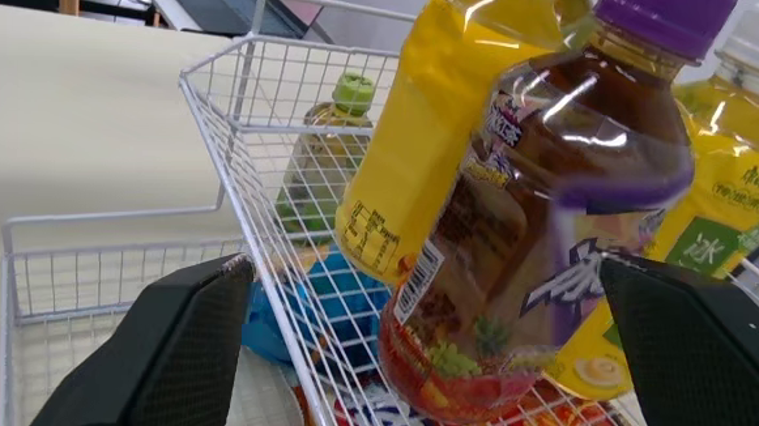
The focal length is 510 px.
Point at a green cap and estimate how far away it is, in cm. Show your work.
Position in the image: (354, 89)
Opposite edges: (335, 86), (371, 99)
Apparent span = √((371 - 335)² + (99 - 86)²) = 38 px
Actual span ≈ 2.7 cm
Depth = focal length · actual span / apparent span = 510 · 2.7 / 38 = 36.2 cm
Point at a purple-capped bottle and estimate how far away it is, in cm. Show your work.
Position in the image: (575, 167)
Opposite edges: (469, 147), (649, 237)
Apparent span = √((649 - 469)² + (237 - 147)²) = 201 px
Actual span ≈ 5.4 cm
Depth = focal length · actual span / apparent span = 510 · 5.4 / 201 = 13.7 cm
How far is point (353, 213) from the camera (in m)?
0.22
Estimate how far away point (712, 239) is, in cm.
16.7
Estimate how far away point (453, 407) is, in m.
0.17
